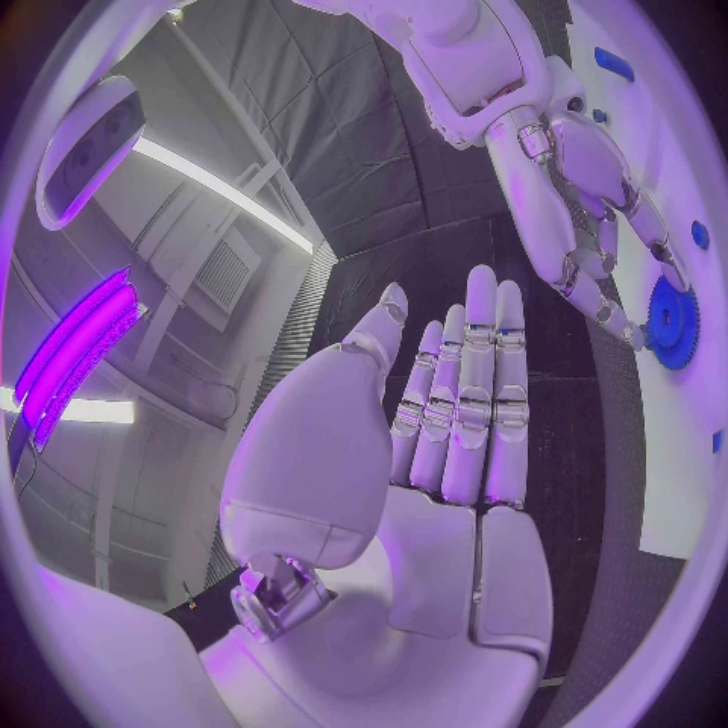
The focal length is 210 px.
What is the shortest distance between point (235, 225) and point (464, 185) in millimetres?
2130

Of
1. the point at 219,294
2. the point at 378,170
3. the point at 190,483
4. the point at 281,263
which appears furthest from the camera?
the point at 281,263

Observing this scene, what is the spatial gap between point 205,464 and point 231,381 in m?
0.676

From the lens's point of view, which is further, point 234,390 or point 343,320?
point 234,390

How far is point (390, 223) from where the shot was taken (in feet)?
3.871

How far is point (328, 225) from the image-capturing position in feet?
4.194

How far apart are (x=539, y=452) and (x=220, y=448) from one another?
7.231 feet

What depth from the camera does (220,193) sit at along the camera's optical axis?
3.515 feet

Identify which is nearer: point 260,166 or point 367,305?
point 367,305

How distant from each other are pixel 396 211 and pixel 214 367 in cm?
182.8

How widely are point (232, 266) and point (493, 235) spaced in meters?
2.229

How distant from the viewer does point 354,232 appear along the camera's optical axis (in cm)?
128.1

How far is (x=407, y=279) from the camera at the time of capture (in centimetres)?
106.7

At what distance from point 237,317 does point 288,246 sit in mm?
875

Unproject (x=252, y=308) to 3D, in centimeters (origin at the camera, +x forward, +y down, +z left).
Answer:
(186.8, -46.6, 115.5)

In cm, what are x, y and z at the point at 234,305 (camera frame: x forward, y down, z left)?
(178.1, -48.6, 132.5)

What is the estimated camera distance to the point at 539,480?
0.462 m

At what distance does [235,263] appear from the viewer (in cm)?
177.1

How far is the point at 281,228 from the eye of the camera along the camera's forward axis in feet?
5.583

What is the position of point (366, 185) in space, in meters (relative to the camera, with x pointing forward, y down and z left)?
(1.035, -0.848, 0.002)

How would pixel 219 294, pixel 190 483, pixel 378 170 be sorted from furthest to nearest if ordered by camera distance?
pixel 219 294 > pixel 190 483 > pixel 378 170

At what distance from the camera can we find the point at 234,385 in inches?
67.26

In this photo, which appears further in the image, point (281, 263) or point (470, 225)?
point (281, 263)
